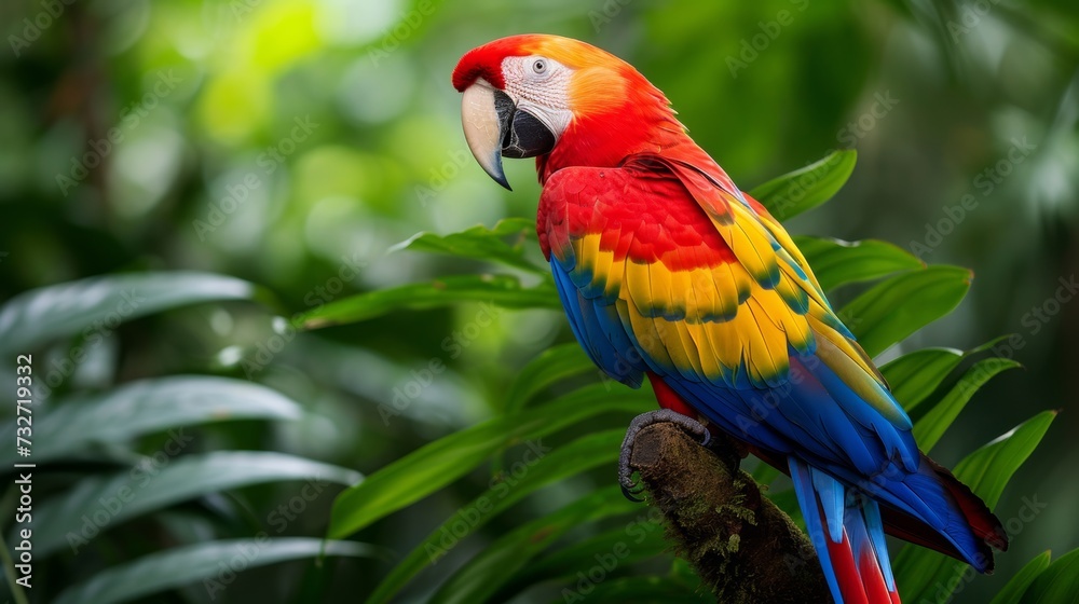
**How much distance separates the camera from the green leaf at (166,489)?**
~64.1 cm

